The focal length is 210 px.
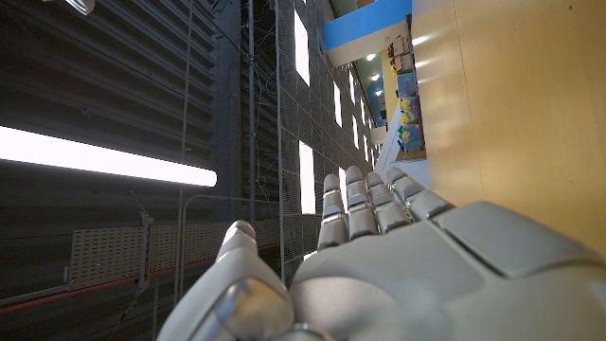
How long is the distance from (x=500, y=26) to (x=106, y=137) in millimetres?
2798

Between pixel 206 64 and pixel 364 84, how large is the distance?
3.646m

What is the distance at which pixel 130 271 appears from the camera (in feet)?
4.984

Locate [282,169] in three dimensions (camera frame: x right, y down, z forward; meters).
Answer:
(-0.322, -0.165, 3.121)

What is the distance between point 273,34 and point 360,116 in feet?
8.783

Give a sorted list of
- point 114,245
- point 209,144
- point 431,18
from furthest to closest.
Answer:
point 209,144
point 114,245
point 431,18

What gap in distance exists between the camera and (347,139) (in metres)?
4.954

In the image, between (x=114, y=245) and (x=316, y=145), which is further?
(x=316, y=145)

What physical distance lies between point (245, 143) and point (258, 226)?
3.974ft

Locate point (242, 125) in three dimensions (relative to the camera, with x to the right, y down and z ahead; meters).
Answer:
(-0.963, -0.802, 3.291)

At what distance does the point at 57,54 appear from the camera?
178.7 centimetres

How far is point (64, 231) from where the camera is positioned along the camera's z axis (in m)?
1.530

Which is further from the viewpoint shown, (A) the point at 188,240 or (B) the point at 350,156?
(B) the point at 350,156

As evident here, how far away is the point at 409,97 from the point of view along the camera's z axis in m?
3.803

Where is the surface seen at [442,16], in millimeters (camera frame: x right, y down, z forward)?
(364, -398, 552)

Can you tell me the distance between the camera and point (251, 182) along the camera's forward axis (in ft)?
10.297

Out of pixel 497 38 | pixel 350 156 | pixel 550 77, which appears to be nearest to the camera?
pixel 550 77

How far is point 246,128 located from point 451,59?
10.263ft

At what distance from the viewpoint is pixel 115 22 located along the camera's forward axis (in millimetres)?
2165

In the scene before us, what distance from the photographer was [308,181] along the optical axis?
3.727m

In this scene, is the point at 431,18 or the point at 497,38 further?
the point at 431,18

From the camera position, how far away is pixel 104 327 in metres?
1.593

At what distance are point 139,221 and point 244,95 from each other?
2.239m
